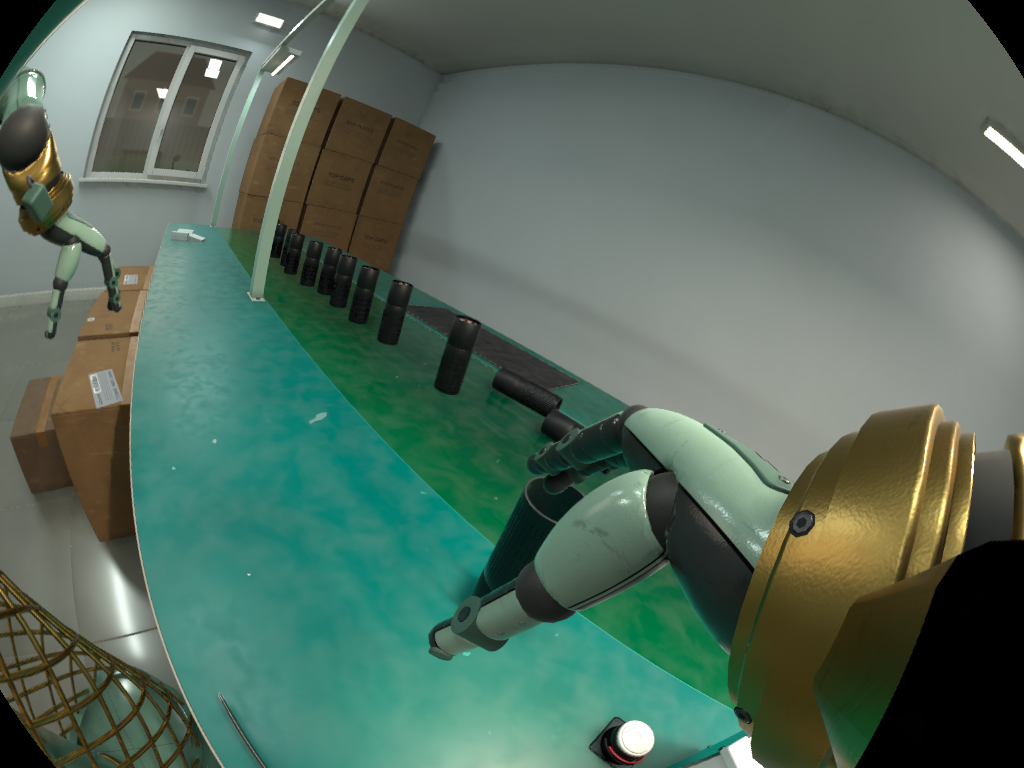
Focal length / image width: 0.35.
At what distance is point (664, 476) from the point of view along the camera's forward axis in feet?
0.24

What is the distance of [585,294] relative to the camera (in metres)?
2.38

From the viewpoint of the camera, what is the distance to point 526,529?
0.26 m

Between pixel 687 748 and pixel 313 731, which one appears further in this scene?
pixel 687 748

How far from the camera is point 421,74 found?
283.5cm

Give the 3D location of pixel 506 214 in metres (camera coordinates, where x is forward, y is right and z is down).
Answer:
(2.687, -0.044, -1.370)

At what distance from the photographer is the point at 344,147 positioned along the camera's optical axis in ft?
7.75

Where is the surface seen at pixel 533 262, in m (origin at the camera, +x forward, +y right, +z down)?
(2.588, 0.161, -0.911)

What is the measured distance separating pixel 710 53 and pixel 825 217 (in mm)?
1264

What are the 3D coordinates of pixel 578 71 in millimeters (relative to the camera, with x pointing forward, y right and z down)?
(2136, 548, -2573)

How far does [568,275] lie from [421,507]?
7.421ft

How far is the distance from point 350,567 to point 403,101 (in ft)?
14.03

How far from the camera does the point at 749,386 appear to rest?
180.0 cm

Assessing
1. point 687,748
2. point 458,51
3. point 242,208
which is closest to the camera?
point 687,748

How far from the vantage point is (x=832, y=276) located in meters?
1.42

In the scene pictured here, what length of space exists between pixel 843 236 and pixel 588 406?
6.452ft

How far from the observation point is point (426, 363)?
0.89 meters

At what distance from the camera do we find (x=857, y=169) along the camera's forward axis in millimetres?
1161

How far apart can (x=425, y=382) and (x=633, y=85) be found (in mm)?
2722

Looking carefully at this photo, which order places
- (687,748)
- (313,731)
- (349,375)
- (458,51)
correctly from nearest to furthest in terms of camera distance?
(313,731) < (687,748) < (349,375) < (458,51)

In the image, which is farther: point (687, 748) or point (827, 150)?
point (827, 150)

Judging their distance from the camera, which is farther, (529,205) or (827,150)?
(529,205)

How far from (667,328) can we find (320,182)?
9.618ft
